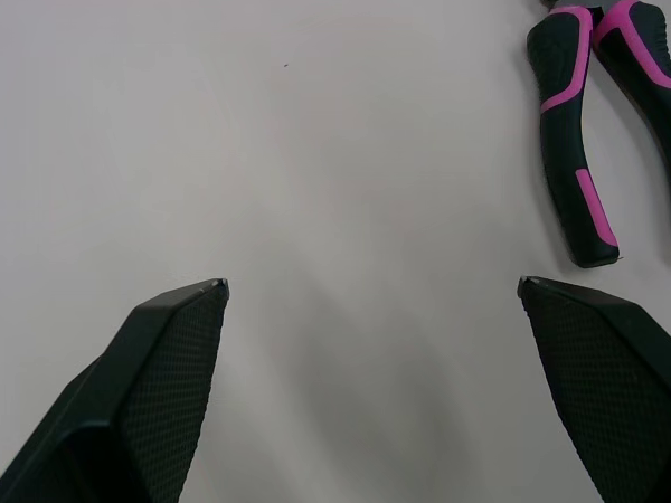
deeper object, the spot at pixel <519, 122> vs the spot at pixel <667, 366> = the spot at pixel <519, 122>
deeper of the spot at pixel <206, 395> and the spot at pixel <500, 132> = the spot at pixel <500, 132>
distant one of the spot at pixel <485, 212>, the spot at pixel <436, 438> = the spot at pixel <485, 212>
